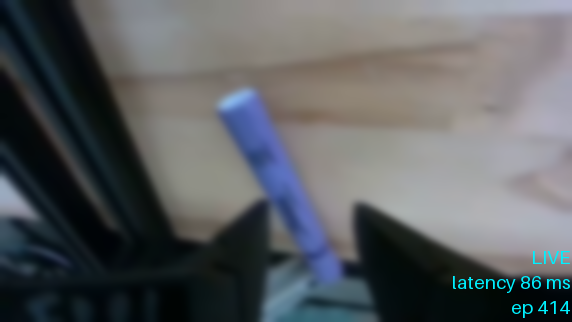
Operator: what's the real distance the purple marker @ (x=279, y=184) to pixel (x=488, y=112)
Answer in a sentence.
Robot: The 3D distance between the purple marker @ (x=279, y=184) and pixel (x=488, y=112) comes to 8.8 cm.
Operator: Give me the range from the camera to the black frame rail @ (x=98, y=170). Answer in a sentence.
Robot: In camera coordinates, the black frame rail @ (x=98, y=170) has a depth of 14.8 cm.
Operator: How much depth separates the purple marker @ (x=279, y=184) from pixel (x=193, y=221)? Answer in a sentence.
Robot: Measured from the camera, pixel (x=193, y=221) sits behind the purple marker @ (x=279, y=184) by 5.8 cm.
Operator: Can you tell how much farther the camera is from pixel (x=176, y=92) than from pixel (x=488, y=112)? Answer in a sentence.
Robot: How much farther pixel (x=176, y=92) is than pixel (x=488, y=112) from the camera: 2.1 cm.
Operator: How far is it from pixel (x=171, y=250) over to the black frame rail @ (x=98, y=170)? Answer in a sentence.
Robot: A string stretched from pixel (x=171, y=250) to the black frame rail @ (x=98, y=170) would measure 7.7 cm.
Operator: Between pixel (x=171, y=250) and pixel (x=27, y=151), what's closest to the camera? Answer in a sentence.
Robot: Pixel (x=171, y=250) and pixel (x=27, y=151) differ in depth, and the closer of them is pixel (x=27, y=151).
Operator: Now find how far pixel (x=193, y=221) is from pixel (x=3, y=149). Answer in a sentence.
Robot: The real-world distance between pixel (x=3, y=149) and pixel (x=193, y=221) is approximately 10.2 cm.
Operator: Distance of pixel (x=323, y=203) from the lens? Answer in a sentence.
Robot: In this image, the depth of pixel (x=323, y=203) is roughly 15.6 cm.
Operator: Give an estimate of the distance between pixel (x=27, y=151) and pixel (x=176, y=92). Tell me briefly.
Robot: Straight-line distance, pixel (x=27, y=151) to pixel (x=176, y=92): 8.9 cm.
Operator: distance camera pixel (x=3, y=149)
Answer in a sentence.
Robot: In camera coordinates, pixel (x=3, y=149) has a depth of 14.2 cm.
